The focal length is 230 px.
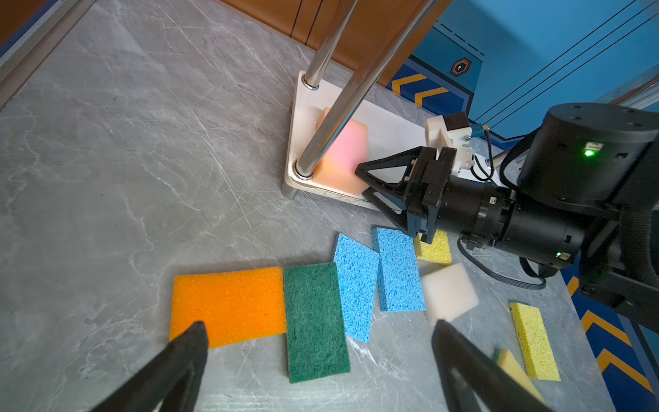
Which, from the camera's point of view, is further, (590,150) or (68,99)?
(68,99)

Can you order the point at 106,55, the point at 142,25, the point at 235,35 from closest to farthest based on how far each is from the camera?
the point at 106,55
the point at 142,25
the point at 235,35

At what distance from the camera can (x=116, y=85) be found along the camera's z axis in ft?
1.00

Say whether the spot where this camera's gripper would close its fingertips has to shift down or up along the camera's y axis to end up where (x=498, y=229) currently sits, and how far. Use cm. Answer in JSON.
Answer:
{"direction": "up", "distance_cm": 2.7}

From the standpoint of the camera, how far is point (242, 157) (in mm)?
343

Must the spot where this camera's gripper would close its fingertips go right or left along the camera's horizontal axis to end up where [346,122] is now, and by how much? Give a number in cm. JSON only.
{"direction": "right", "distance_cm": 2.4}

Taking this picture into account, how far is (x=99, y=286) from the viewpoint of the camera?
22.4cm

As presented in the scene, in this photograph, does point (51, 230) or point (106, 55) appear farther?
point (106, 55)

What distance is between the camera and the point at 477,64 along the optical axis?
57.8 centimetres

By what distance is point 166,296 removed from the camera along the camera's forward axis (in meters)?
0.24

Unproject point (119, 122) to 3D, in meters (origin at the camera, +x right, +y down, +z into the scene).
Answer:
(-0.252, -0.094, 0.289)

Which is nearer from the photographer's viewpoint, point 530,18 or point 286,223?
point 286,223

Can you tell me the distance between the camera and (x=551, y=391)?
1.441 ft

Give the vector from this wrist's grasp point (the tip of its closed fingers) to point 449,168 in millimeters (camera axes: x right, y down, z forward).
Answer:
(122, -81, 124)

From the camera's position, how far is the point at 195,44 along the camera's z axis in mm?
386

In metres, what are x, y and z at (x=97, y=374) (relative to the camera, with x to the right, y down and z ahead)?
(-0.195, 0.141, 0.202)

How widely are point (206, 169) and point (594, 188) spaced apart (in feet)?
1.24

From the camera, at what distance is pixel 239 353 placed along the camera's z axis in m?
0.25

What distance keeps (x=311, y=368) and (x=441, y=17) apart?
0.65m

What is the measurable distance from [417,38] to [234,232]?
0.56 metres

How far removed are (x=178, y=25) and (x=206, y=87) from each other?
0.12m

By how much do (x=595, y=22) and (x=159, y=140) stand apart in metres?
0.87

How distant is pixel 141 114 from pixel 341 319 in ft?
1.17

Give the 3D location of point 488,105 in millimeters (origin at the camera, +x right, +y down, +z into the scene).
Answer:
(491, -266, 677)

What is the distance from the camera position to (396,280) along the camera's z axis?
36.0cm

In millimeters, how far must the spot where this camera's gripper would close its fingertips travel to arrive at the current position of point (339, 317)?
204

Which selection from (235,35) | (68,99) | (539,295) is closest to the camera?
(68,99)
